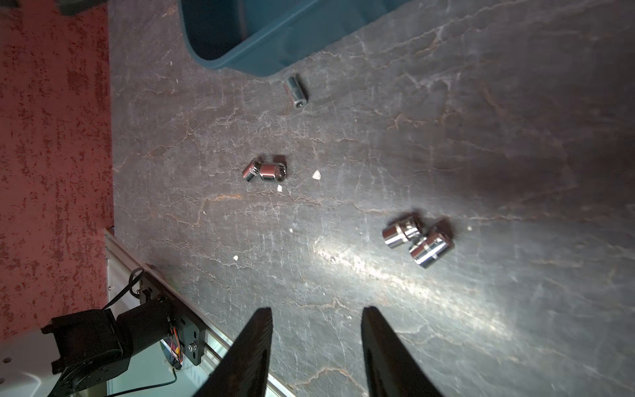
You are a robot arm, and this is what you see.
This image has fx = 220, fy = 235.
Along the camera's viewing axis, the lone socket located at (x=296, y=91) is 204 mm out.
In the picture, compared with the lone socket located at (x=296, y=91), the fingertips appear lower.
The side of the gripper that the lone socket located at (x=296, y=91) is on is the left.
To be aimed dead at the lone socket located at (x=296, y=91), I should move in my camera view up.
